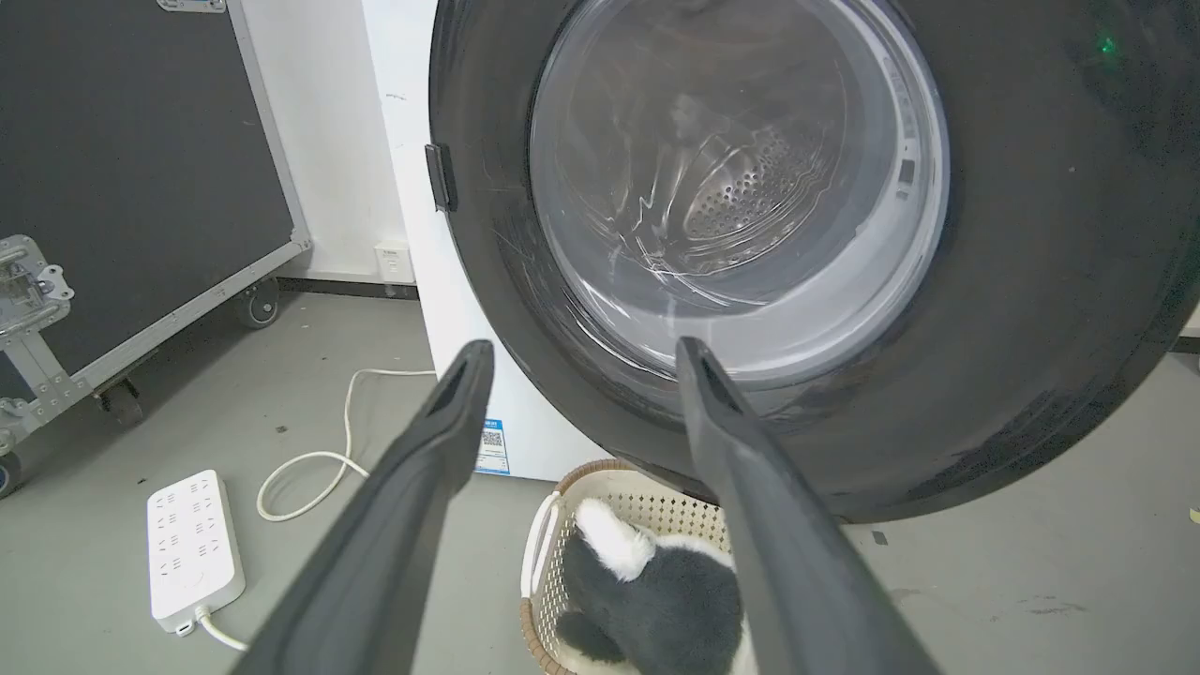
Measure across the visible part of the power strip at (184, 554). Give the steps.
Actual span: about 11.3 cm
Edge pixels: (149, 562), (235, 543)
Span in pixels = sqrt((235 - 149)^2 + (562 - 543)^2) = 88 px
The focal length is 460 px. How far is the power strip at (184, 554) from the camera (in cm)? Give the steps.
Distance from the camera = focal length * actual span / span in pixels = 460 * 11.3 / 88 = 59.1 cm
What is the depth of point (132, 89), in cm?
72.7
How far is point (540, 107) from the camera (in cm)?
42.1
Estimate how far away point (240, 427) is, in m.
0.830
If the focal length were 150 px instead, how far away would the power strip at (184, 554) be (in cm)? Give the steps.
Distance from the camera = focal length * actual span / span in pixels = 150 * 11.3 / 88 = 19.3 cm
